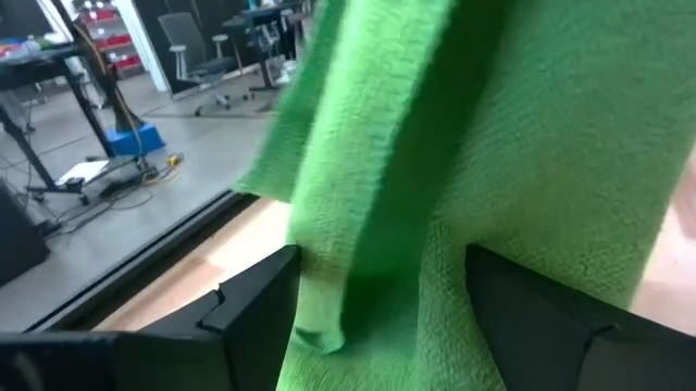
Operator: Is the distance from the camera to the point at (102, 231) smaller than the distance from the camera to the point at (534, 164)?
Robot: No.
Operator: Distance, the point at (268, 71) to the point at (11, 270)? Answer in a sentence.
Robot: The real-world distance between the point at (268, 71) and the point at (11, 270) is approximately 10.7 feet.
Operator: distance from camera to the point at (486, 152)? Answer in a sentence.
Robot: By my estimate, the point at (486, 152) is 0.3 feet from the camera.
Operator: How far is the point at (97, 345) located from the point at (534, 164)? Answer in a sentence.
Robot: Going straight from the point at (97, 345) to the point at (534, 164) covers 0.3 feet.
